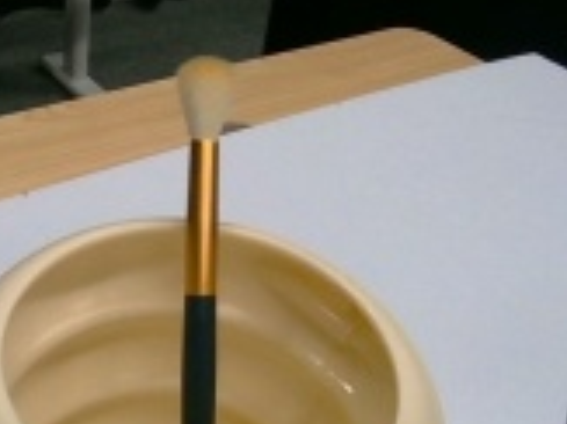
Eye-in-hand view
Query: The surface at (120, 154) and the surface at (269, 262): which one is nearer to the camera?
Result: surface at (269, 262)
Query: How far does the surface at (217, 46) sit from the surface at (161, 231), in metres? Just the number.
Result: 2.126
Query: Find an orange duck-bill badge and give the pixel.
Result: Not in the image.
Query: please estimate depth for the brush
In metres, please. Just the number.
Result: 0.160
